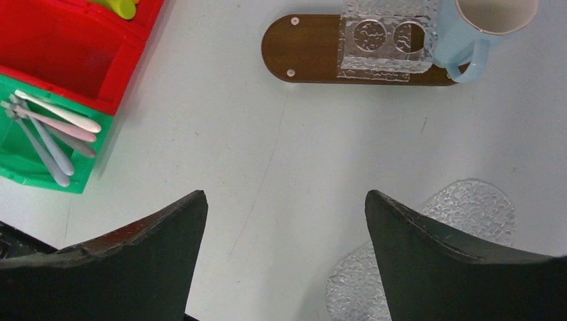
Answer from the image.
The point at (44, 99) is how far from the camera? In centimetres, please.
37.5
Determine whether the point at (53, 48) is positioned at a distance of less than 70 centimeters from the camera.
Yes
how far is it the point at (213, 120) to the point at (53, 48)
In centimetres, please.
29.1
